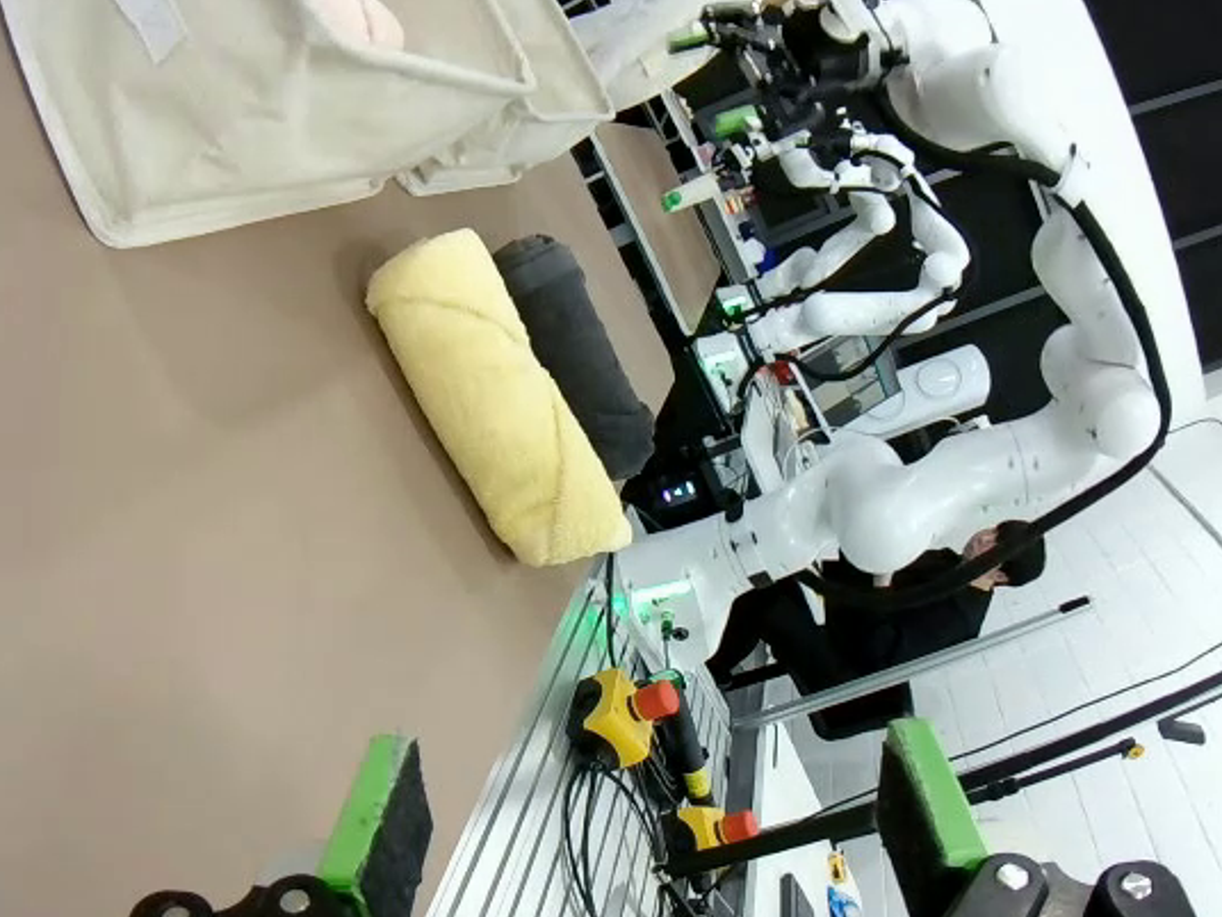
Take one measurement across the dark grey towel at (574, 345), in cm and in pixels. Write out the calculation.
Physical size ≈ 20.6 cm
Edge pixels: (524, 240), (636, 472)
Apparent size = √((636 − 524)² + (472 − 240)²) = 258 px
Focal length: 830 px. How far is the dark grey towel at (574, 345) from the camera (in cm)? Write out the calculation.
Distance = focal length × physical size / apparent size = 830 × 20.6 / 258 = 66.3 cm
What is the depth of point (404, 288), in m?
0.446
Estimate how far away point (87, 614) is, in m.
0.235
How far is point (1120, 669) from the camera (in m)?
2.827
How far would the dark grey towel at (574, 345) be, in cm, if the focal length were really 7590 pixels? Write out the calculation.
Distance = focal length × physical size / apparent size = 7590 × 20.6 / 258 = 606.0 cm
